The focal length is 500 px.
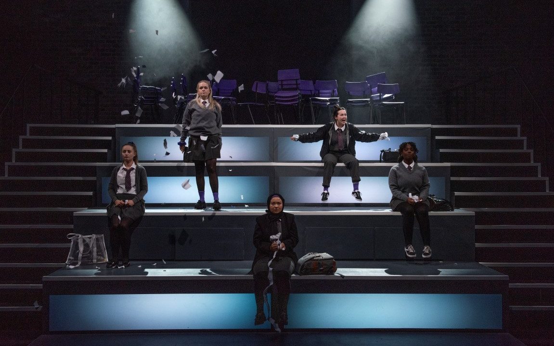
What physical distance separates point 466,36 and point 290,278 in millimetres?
6732

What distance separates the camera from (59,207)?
510 centimetres

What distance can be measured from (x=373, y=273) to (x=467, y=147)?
8.73 feet

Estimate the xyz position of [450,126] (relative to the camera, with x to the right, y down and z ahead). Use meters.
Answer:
(2.09, -0.57, 6.00)

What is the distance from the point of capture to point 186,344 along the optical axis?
362cm

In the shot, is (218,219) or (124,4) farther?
(124,4)

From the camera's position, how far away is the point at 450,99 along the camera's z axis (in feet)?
28.6

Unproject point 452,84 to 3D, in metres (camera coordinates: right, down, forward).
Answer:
(3.13, -1.59, 8.88)

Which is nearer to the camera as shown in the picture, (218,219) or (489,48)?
(218,219)

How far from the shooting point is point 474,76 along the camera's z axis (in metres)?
8.84

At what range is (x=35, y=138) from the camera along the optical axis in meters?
5.70

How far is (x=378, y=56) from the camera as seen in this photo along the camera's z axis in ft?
29.5

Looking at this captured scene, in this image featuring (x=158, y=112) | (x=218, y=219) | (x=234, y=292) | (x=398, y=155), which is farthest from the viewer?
(x=158, y=112)

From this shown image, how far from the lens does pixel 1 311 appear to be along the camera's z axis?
4.30 m

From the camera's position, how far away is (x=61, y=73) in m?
8.65

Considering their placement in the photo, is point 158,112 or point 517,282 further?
point 158,112

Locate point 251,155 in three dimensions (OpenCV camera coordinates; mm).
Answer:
(-300, -204, 5945)

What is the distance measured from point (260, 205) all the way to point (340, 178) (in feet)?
3.06

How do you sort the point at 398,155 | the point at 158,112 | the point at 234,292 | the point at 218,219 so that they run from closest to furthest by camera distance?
the point at 234,292 < the point at 218,219 < the point at 398,155 < the point at 158,112

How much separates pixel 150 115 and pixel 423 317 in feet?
20.6

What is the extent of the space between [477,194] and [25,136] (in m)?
5.05

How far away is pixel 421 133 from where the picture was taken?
5906 millimetres

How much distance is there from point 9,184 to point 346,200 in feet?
11.9
